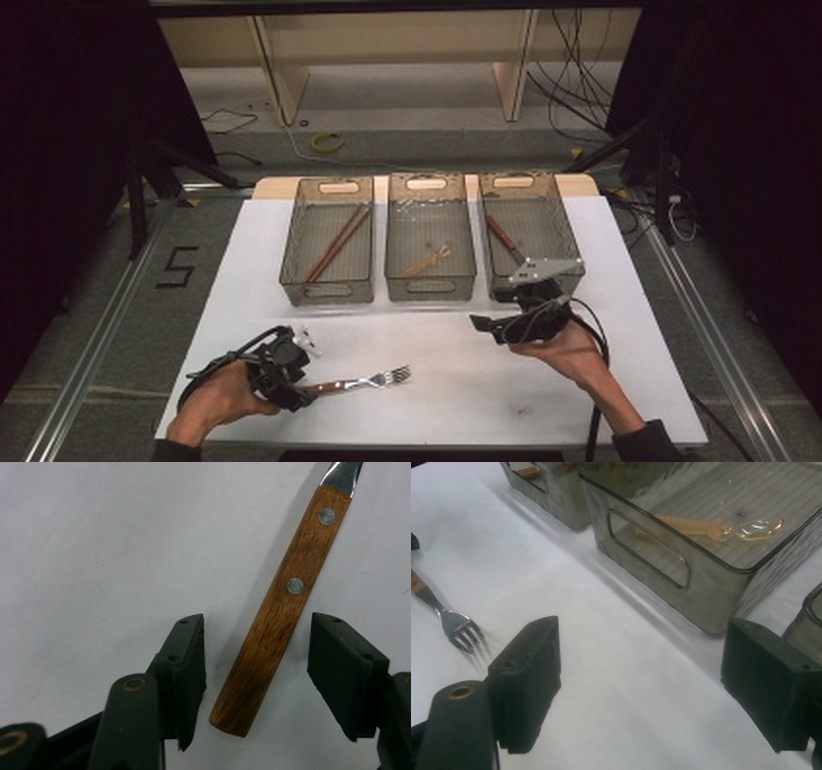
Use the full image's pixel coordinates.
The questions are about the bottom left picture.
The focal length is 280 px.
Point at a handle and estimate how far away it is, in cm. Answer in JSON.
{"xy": [276, 612], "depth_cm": 10.3}
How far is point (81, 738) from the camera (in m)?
0.061
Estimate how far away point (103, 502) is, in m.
0.109
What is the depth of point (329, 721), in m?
0.115
